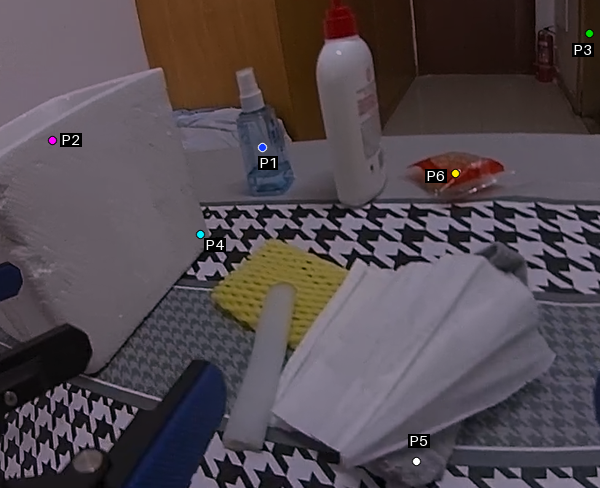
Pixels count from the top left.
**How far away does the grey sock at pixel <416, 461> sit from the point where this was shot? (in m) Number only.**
0.173

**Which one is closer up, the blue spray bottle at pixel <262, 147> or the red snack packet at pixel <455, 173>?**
red snack packet

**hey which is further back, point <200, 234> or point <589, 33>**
point <589, 33>

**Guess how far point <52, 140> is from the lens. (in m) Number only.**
0.242

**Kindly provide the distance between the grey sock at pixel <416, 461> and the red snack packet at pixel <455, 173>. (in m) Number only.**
0.262

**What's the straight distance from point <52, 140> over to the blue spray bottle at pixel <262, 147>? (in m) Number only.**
0.230

